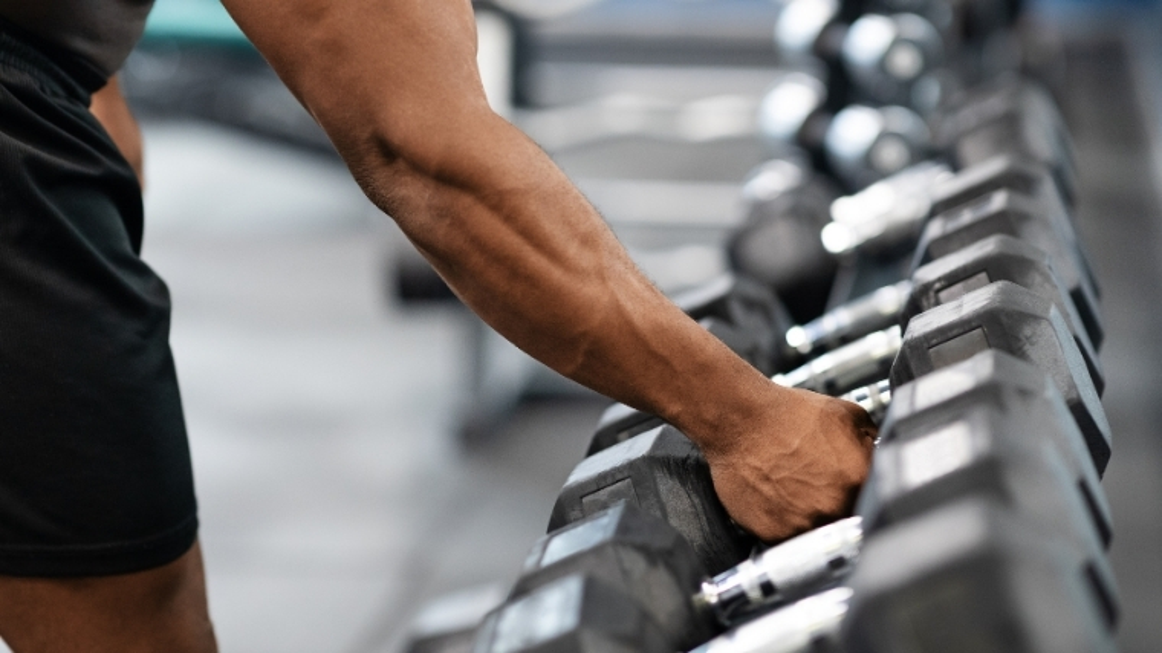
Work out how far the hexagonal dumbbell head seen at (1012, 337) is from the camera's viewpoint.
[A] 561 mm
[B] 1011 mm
[B] 1011 mm
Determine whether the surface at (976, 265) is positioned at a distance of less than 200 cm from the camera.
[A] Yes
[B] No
[A] Yes
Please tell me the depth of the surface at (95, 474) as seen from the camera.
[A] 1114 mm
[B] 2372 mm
[A] 1114 mm
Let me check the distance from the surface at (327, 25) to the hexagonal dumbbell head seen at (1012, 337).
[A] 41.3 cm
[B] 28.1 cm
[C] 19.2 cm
[A] 41.3 cm
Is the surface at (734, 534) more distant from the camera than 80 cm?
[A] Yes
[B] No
[A] Yes
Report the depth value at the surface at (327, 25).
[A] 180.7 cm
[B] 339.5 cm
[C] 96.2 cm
[C] 96.2 cm
